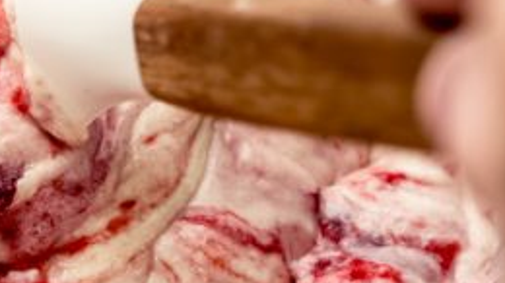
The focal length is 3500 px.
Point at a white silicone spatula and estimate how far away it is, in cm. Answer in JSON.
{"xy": [222, 51], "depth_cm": 64.4}
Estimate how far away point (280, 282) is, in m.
0.723
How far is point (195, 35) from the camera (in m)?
0.654
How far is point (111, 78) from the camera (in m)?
0.692
